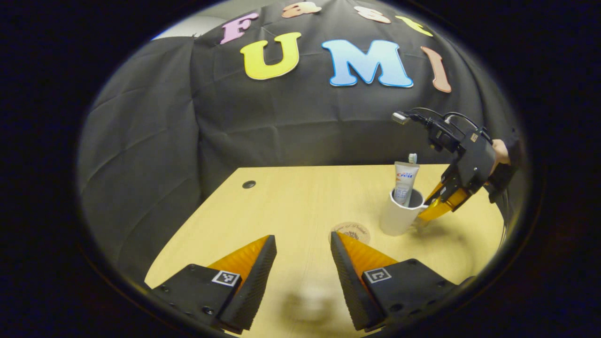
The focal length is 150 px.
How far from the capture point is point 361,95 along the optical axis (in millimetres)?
550

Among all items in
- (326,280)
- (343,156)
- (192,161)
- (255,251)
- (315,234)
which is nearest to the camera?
(255,251)

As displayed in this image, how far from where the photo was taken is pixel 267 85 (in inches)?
24.08

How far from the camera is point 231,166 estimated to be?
85.8 centimetres

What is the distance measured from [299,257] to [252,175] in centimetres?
48.0

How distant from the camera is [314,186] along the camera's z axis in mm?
528

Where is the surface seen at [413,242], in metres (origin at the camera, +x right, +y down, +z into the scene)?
(0.268, 0.189, 0.241)

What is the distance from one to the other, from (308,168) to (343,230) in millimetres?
379

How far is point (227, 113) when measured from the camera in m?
0.71

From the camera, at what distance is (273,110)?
66.7cm

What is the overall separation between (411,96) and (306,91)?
1.688 feet

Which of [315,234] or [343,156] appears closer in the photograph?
[315,234]

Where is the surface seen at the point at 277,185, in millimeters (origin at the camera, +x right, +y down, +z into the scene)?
(-86, 56, 560)

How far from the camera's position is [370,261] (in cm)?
8.4

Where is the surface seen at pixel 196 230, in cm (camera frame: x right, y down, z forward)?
(-32.7, 20.8, 35.6)

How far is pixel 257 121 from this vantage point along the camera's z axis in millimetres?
707

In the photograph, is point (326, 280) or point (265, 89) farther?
point (265, 89)

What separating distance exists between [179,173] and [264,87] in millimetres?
809

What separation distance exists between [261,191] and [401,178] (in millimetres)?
451

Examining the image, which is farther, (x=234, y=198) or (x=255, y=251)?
(x=234, y=198)

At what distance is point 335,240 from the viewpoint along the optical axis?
12.6 centimetres

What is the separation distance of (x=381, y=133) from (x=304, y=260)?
64.6 cm

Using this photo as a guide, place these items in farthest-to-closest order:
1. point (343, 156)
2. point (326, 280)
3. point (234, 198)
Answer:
1. point (343, 156)
2. point (234, 198)
3. point (326, 280)
